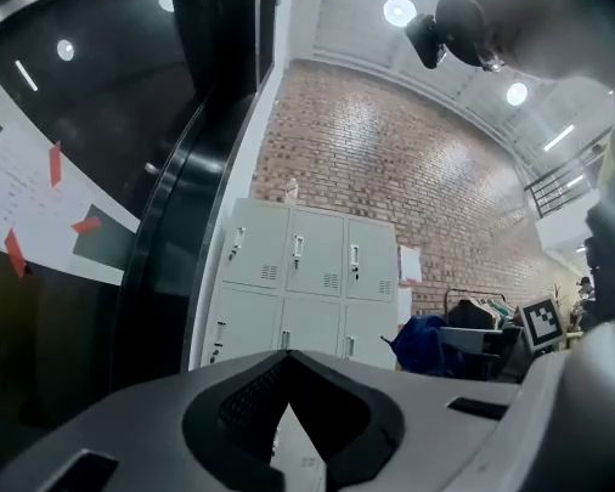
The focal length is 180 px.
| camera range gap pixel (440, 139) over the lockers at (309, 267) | 1289 millimetres |
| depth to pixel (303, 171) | 1496 millimetres |
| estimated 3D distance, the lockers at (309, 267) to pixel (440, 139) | 2797 millimetres |
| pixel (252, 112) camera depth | 922 millimetres |
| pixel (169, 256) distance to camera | 572 millimetres |
